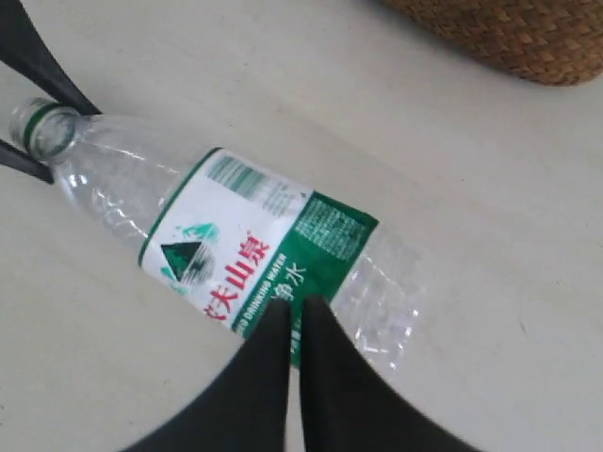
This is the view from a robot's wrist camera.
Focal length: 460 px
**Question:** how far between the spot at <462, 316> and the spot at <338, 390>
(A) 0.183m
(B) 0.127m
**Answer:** (A) 0.183m

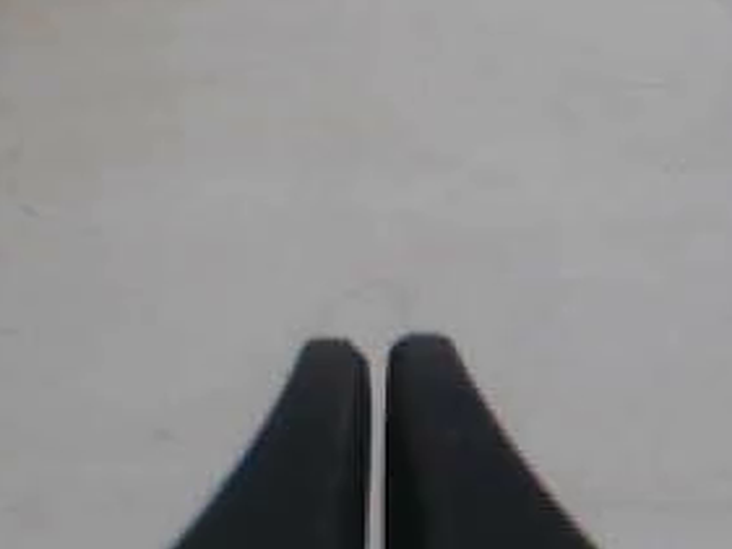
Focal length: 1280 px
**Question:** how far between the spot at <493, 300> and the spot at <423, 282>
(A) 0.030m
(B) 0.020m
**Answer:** (B) 0.020m

